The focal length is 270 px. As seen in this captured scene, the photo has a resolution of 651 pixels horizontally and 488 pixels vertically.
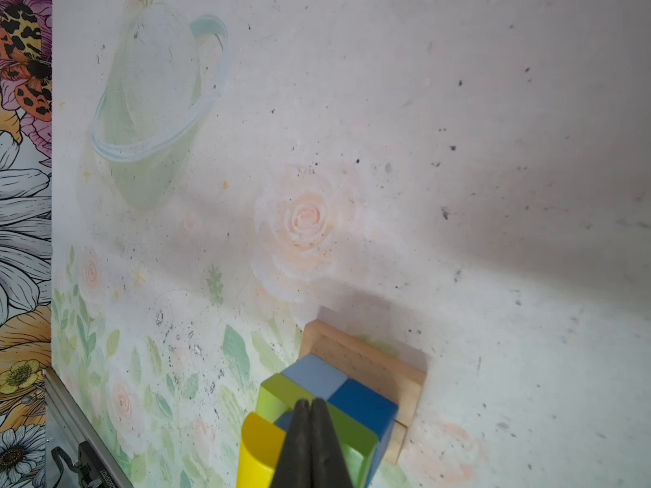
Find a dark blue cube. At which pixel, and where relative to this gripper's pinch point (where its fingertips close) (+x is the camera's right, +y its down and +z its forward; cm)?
(362, 406), offset (2.5, 2.3, 4.6)

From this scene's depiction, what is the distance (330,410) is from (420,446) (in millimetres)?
67

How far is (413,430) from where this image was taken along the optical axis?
0.16 meters

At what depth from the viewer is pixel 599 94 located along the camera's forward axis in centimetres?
12.0

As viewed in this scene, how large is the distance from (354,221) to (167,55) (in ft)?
0.83

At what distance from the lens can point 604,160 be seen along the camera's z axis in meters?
0.12

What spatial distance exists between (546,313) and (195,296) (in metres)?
0.26

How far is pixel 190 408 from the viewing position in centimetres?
26.5

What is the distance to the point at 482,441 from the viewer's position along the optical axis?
140mm

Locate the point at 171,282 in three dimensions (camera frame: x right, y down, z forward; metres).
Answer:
(-0.162, 0.038, 0.275)

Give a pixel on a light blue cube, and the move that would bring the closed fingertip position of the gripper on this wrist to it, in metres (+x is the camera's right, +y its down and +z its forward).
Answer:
[313,374], offset (-0.001, 0.014, 0.061)

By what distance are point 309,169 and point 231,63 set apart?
0.12m

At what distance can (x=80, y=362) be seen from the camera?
1.362ft

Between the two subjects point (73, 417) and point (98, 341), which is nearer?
point (98, 341)

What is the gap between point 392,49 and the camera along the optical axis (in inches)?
6.29

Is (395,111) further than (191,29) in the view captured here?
No

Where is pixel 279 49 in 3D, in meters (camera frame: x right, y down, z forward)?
(-0.033, -0.128, 0.199)

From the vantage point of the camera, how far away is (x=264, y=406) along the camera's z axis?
5.19 inches

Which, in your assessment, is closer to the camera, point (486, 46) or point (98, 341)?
point (486, 46)
